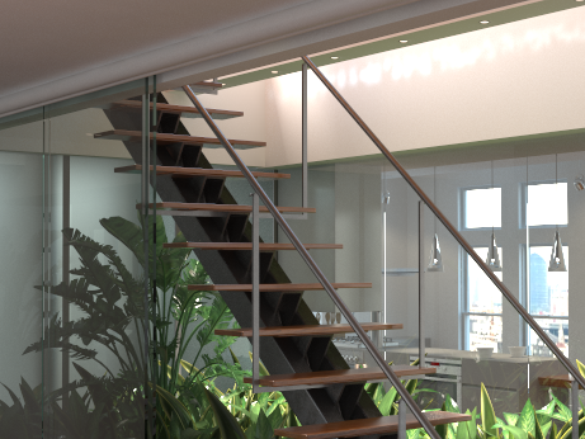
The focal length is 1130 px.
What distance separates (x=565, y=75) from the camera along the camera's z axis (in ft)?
18.3

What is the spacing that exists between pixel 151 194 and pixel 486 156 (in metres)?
2.55

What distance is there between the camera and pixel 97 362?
4503 mm

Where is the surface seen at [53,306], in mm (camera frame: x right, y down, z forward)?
(-999, 368, 4849)

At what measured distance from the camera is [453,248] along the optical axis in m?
6.42

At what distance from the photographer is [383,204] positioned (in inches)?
273

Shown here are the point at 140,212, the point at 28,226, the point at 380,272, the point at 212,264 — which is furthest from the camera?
the point at 380,272

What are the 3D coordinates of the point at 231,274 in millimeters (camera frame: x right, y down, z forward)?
(-247, 227, 4656)

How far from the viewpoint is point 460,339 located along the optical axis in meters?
6.36

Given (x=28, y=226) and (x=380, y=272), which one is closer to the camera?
(x=28, y=226)

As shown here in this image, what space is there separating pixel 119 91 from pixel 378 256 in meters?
2.93

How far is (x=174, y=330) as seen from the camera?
742cm

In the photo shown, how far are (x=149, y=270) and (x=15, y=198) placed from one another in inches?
48.4

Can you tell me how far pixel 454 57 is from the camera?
6.24 m

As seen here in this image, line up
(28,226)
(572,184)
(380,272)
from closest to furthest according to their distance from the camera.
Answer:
(28,226), (572,184), (380,272)

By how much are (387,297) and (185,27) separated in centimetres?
356

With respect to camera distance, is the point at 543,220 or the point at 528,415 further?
the point at 543,220

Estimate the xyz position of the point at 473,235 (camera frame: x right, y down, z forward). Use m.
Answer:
(1.02, 0.09, 6.28)

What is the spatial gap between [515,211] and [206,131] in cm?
237

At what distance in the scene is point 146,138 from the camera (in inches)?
166

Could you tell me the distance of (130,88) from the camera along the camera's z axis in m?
4.32

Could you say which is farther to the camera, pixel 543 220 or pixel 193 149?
pixel 543 220

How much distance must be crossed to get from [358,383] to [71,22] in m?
1.65
